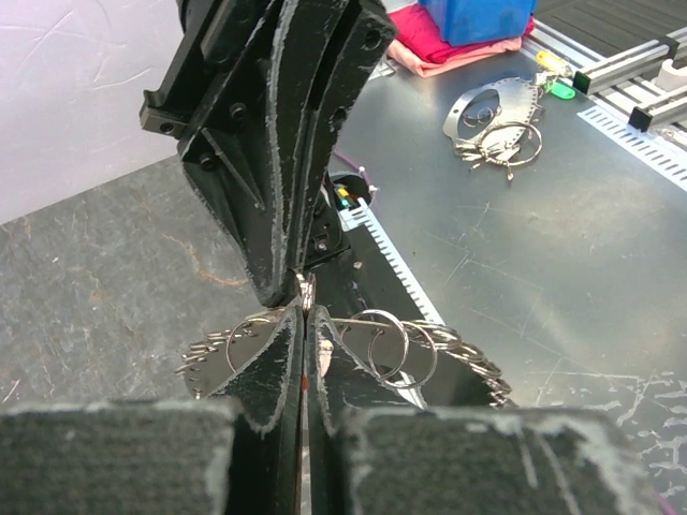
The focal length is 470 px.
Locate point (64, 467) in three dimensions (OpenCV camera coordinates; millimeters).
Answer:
(-19, 14, 30)

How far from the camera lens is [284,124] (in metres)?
0.173

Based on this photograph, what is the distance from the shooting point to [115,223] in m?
0.712

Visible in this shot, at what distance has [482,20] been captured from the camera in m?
0.782

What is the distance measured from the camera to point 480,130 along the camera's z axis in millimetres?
697

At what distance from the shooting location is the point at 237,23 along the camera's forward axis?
0.544 ft

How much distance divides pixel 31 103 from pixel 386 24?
0.738 metres

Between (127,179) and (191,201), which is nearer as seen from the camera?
(191,201)

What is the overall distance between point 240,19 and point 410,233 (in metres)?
0.455

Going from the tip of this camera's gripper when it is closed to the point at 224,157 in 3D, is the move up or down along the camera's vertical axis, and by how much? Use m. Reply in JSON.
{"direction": "up", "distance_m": 0.061}

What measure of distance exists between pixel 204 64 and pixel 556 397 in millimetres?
419

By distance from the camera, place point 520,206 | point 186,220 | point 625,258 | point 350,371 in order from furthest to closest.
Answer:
1. point 186,220
2. point 520,206
3. point 625,258
4. point 350,371

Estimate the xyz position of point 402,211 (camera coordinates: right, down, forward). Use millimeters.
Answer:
(77, -61, 627)

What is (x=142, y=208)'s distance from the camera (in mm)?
725

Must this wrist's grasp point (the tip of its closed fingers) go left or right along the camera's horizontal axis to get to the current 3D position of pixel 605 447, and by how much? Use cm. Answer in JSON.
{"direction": "right", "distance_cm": 3.1}

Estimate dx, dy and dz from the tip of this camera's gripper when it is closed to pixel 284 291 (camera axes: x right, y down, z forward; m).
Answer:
(-0.012, -0.006, 0.037)

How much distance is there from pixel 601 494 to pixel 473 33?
0.884m

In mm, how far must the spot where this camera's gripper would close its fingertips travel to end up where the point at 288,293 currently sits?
40

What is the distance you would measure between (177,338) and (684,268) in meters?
0.570

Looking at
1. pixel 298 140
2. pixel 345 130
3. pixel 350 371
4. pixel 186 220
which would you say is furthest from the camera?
pixel 345 130

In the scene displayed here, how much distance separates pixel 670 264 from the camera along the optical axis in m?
0.515

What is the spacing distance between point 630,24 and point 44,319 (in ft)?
8.736

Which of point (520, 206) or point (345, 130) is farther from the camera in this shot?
point (345, 130)

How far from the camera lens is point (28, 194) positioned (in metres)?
0.787

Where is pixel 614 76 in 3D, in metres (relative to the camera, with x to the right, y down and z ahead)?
(0.402, -0.269, 0.714)

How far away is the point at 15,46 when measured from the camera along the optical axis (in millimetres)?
635

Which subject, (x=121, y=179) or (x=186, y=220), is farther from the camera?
(x=121, y=179)
